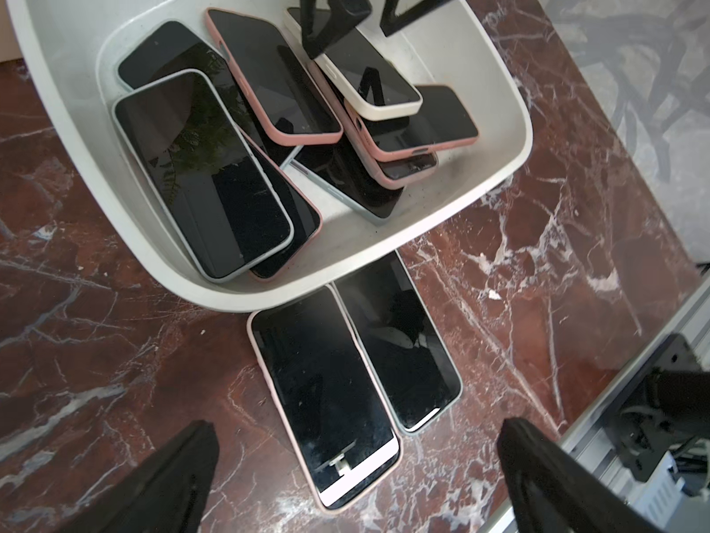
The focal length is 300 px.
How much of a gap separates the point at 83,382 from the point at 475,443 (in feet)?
1.01

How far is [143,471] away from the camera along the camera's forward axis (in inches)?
2.81

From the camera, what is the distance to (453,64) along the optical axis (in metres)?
0.33

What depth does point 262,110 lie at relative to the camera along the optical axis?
236 mm

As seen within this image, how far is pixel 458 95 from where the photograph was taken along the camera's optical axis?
34.1 cm

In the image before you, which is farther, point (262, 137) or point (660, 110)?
point (660, 110)

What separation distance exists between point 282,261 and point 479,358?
0.21m

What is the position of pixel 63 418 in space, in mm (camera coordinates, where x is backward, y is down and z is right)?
(-188, 89, -183)

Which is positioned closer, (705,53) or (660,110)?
(705,53)

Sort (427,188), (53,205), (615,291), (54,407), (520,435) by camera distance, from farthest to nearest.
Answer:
1. (615,291)
2. (427,188)
3. (53,205)
4. (54,407)
5. (520,435)

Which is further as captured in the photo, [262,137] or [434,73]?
[434,73]

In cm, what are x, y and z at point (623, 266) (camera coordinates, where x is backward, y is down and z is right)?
(-40.9, 0.0, 37.1)

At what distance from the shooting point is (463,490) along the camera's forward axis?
25.8 centimetres

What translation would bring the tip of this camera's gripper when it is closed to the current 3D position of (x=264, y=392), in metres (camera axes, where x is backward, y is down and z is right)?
(-0.132, 0.040, -0.069)

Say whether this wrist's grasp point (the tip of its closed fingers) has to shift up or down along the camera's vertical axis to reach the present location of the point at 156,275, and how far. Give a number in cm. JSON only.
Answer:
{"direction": "up", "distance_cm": 4.6}

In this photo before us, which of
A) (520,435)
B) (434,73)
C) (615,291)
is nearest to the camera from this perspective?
(520,435)

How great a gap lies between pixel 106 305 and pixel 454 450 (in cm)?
29.6

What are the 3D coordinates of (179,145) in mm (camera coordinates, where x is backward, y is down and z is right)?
(-222, -84, -130)

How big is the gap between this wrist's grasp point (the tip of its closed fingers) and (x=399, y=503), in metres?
0.19

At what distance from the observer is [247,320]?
8.97 inches

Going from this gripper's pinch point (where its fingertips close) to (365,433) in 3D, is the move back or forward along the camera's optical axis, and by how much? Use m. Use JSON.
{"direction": "forward", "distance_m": 0.138}

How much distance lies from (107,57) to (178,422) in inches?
10.58

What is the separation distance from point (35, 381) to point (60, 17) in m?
0.22

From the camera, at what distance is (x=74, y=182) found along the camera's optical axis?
8.77 inches

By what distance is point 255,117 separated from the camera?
0.26 meters

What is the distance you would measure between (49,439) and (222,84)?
10.46 inches

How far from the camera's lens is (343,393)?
236 millimetres
